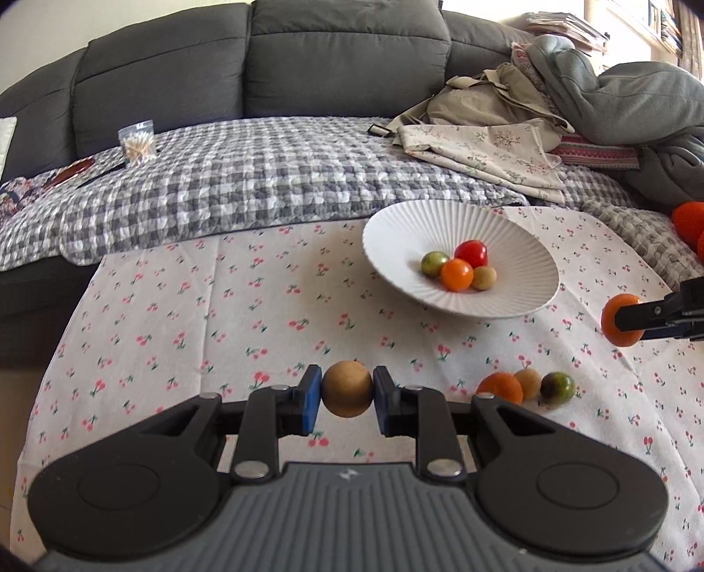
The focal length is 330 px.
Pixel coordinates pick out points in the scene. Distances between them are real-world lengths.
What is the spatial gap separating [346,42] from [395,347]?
85.5 cm

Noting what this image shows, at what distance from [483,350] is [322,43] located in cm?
87.3

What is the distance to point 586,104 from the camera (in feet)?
1.531

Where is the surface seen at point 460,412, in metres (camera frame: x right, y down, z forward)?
(0.035, 0.036, 0.093)

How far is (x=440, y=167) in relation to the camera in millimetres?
477

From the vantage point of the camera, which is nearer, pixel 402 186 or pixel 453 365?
pixel 453 365

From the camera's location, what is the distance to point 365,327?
0.286m

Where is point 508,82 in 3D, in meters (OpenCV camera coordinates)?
(0.412, -0.545, 0.634)

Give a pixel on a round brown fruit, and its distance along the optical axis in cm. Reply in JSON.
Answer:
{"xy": [346, 388], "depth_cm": 13.2}

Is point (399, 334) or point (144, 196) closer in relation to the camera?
point (399, 334)

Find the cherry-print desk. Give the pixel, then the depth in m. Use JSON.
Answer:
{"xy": [198, 317], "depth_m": 0.292}

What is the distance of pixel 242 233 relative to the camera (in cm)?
39.6

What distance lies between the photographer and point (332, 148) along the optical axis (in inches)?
19.38

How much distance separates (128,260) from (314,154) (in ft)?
1.007

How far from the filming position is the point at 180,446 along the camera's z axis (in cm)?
6.3

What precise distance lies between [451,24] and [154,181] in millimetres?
1000

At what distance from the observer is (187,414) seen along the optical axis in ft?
0.272

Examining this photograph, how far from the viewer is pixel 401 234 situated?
1.184 feet

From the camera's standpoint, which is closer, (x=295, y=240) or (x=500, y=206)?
(x=295, y=240)
